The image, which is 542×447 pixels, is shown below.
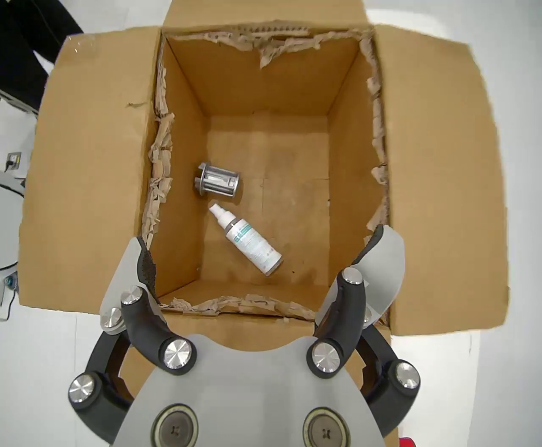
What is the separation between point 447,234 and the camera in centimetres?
16.7

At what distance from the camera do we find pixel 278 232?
0.33 m

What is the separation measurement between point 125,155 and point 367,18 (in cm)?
29.0

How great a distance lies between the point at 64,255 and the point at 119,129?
13.2 cm

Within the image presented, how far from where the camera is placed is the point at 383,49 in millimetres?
186

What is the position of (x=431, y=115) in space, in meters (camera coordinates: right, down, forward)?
(0.170, -0.103, 0.177)

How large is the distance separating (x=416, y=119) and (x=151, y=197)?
0.27m

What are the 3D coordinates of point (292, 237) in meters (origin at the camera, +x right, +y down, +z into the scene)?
(0.060, 0.024, 0.328)

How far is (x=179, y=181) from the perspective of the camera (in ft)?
0.84

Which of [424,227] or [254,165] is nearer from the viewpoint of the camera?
[424,227]

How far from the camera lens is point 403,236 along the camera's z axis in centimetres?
17.1

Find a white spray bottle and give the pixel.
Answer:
(252, 242)

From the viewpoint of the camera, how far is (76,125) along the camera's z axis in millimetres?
207

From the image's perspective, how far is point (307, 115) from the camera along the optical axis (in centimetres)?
33.9

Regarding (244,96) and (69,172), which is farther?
(244,96)

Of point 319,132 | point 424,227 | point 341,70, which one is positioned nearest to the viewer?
point 424,227

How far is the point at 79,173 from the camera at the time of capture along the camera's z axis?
0.20 m

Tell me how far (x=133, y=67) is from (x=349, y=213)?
291 millimetres
